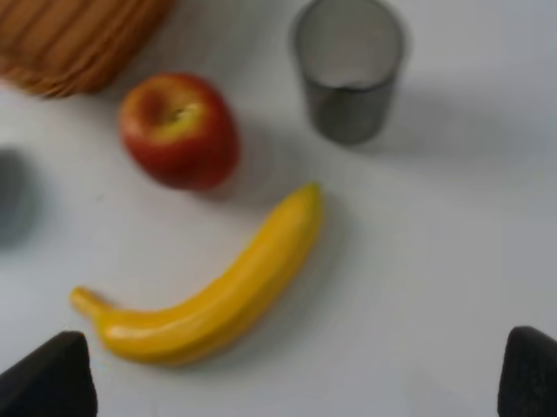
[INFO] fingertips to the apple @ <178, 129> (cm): 23.9
